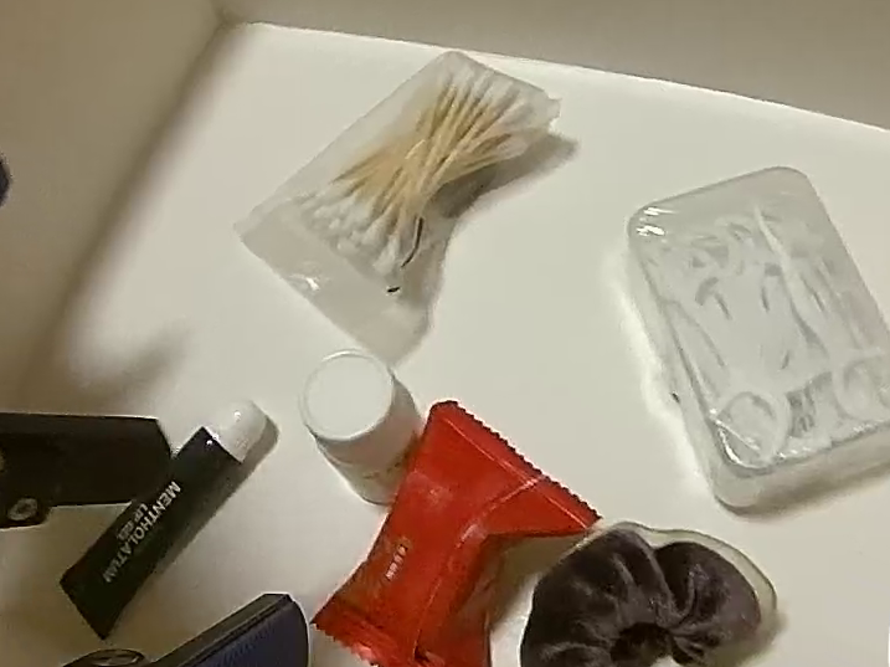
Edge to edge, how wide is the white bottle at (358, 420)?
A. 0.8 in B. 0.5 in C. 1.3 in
C.
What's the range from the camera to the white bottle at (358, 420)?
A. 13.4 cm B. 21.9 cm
B.
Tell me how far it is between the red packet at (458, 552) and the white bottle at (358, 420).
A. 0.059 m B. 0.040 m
B.
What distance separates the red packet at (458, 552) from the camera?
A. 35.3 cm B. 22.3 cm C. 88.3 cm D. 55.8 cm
B.
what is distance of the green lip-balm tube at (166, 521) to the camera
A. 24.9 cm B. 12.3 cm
A.
